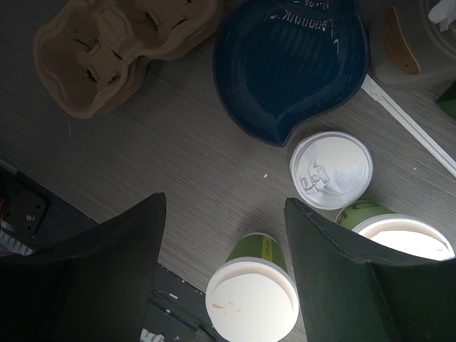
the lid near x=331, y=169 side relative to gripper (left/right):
right
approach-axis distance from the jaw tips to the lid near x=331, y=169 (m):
0.118
